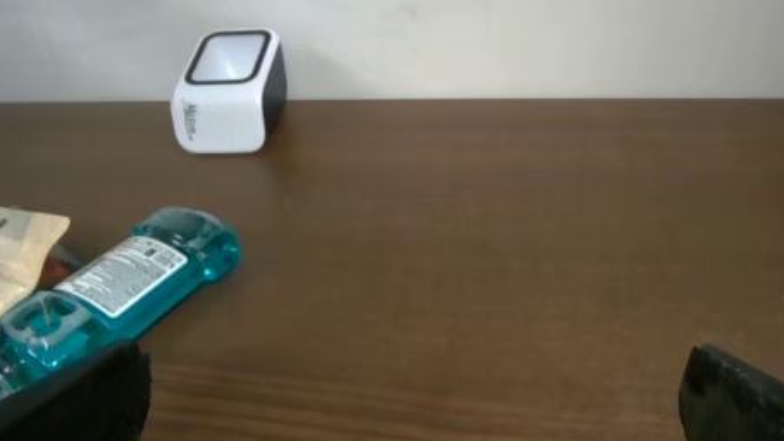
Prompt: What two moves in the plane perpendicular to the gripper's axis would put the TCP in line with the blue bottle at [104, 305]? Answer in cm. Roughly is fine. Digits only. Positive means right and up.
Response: -17, -13

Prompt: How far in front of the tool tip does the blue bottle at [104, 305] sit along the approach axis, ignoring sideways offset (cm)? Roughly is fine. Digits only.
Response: 18

